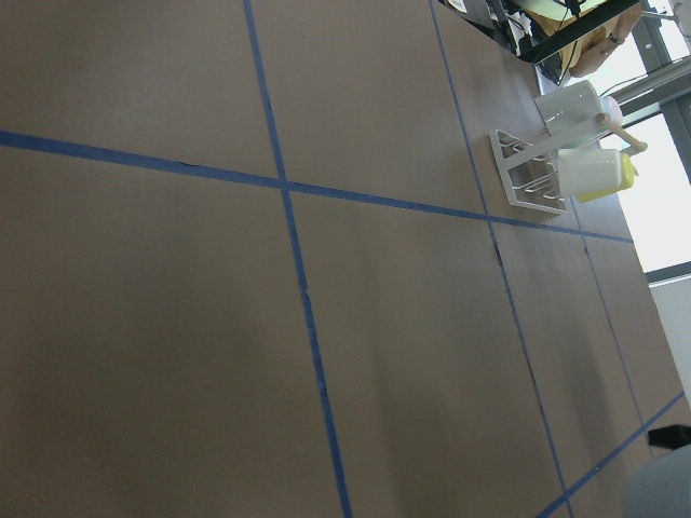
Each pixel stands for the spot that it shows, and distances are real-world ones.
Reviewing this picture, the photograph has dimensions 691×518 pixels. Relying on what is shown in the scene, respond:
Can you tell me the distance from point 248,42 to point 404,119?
244 millimetres

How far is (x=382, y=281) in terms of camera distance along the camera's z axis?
1.744ft

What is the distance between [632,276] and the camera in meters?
1.228

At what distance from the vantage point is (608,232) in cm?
118.6

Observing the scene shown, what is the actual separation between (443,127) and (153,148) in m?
0.471

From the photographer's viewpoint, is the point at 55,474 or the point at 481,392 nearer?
the point at 55,474

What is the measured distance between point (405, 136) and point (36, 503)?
1.775 ft

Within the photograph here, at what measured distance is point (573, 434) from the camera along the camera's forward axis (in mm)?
747

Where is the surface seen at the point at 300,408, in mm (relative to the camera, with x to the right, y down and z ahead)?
(-37, 119, 408)

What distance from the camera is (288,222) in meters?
0.459

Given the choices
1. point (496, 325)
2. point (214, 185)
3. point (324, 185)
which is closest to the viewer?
point (214, 185)

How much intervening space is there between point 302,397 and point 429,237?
11.36 inches

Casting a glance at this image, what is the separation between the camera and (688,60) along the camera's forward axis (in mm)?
1243

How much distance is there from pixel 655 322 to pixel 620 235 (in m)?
0.234

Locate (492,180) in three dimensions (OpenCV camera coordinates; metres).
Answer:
(0.236, -0.131, 0.807)

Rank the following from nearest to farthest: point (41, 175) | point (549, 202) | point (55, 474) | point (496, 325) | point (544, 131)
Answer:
point (55, 474) < point (41, 175) < point (496, 325) < point (549, 202) < point (544, 131)

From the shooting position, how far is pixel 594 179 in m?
0.768

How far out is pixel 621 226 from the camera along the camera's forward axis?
1295 millimetres

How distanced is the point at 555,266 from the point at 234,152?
0.656 m

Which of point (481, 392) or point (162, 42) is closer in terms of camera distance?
point (162, 42)

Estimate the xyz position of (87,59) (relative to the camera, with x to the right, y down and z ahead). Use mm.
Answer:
(-187, -147, 364)

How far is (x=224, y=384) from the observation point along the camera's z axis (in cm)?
36.6

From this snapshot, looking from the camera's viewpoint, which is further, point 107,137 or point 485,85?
point 485,85
